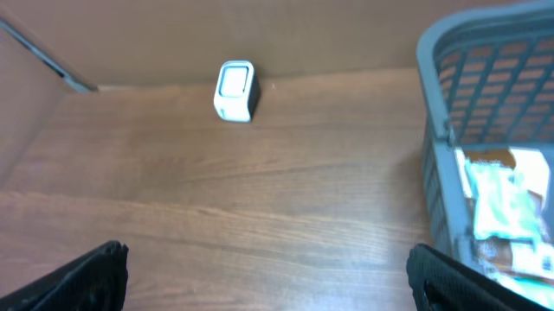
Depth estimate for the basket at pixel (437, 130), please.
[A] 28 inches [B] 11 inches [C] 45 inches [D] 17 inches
B
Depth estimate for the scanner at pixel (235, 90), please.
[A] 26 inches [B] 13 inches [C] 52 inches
A
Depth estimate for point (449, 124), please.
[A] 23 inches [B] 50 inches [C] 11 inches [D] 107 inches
C
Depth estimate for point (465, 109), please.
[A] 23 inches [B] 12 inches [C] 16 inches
C
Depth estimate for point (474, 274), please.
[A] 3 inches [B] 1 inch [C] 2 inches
A
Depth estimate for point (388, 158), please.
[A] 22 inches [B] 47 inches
A
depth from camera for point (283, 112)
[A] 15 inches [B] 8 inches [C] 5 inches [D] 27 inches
D
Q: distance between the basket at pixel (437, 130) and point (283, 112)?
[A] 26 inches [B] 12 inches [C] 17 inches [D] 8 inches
C
